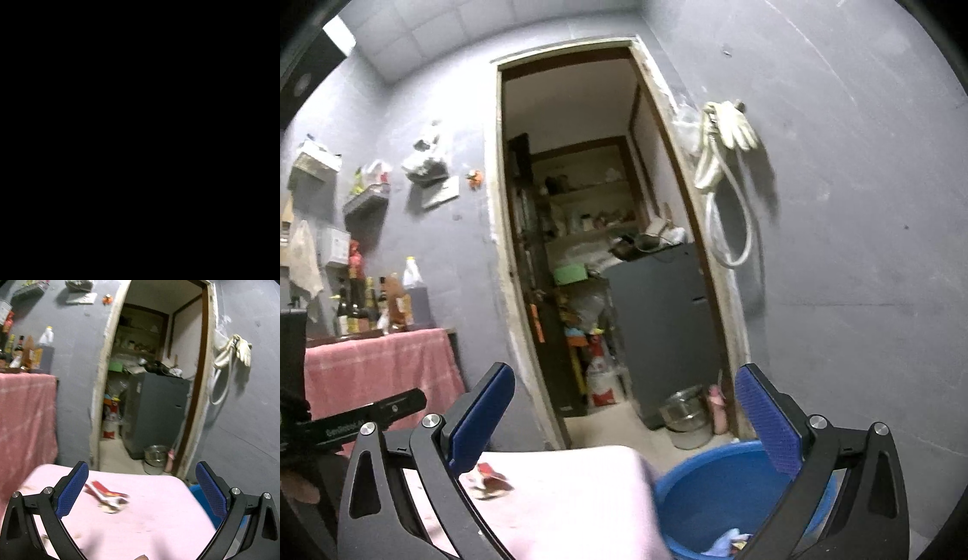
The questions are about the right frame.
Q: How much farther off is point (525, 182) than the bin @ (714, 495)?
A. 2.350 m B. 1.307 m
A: B. 1.307 m
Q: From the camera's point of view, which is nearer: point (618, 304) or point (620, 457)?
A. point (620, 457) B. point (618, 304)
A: A. point (620, 457)
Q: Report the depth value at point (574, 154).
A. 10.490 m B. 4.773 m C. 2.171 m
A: C. 2.171 m
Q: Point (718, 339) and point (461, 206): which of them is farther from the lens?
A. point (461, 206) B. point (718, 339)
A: B. point (718, 339)
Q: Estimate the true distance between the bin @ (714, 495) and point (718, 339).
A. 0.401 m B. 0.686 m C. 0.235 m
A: B. 0.686 m
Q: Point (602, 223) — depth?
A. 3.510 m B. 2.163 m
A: B. 2.163 m
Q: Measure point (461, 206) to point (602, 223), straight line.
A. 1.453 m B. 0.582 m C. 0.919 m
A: A. 1.453 m
